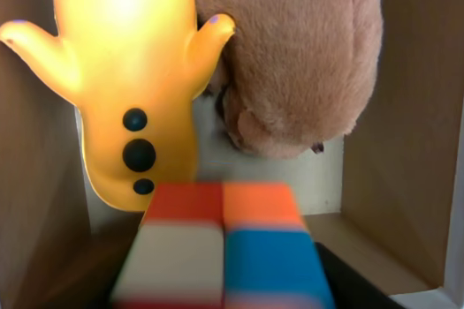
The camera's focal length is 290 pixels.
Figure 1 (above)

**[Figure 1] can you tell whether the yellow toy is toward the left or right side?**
left

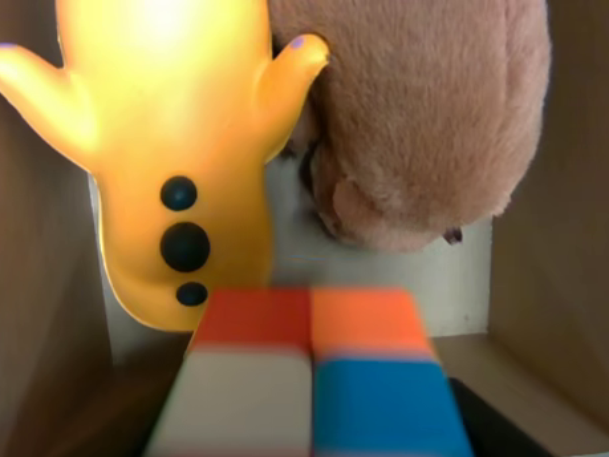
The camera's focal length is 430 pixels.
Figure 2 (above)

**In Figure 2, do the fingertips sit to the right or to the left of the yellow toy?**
right

